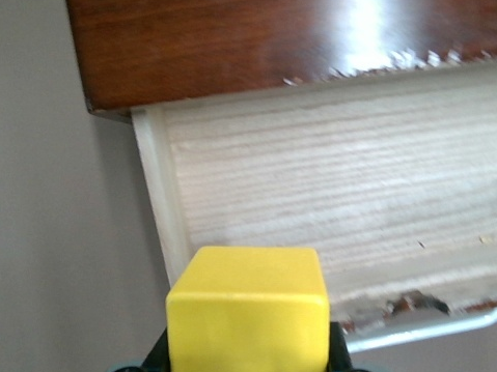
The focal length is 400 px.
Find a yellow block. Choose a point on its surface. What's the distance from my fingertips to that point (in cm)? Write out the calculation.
Where the fingertips would meet: at (257, 343), depth: about 16.4 cm
Yellow block: at (247, 309), depth: about 11.8 cm
Forward = object depth - fingertip depth = 11.8 - 16.4 = -4.6 cm
Right of the fingertips: about 0.0 cm
Down from the fingertips: about -2.7 cm
Total distance = sqrt(forward^2 + right^2 + down^2) = sqrt((-4.6)^2 + 0.0^2 + (-2.7)^2) = 5.3 cm
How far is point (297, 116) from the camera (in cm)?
30.4
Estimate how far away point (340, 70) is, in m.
0.222
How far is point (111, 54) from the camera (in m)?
0.214
